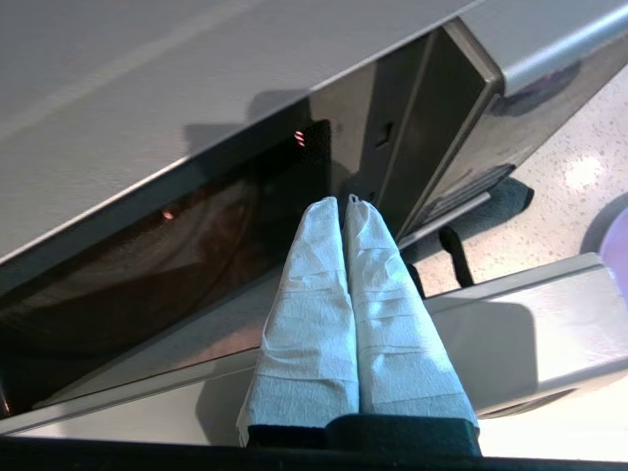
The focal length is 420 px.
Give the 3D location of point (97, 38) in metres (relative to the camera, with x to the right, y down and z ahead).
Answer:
(-0.074, -0.067, 0.141)

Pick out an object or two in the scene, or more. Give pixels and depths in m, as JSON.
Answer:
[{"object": "microwave", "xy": [74, 84], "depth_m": 0.137}]

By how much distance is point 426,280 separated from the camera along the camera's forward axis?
40.4 cm

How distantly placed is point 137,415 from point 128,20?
127mm

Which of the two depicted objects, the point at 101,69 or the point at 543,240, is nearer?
the point at 101,69

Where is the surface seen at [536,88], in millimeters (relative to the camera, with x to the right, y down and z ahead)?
(75, -49, 145)

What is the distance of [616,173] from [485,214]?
141 mm

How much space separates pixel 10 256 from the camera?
0.12 m

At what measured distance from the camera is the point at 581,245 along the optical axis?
0.41 metres

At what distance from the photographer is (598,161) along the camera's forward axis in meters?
0.42

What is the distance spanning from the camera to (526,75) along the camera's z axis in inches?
5.13

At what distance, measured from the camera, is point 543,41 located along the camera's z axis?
0.13m

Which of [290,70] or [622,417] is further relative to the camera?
[622,417]

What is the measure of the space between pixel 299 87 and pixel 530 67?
0.07 m

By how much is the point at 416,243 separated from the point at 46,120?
0.32 metres

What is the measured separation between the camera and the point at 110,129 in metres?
0.13

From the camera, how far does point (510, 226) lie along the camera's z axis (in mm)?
413
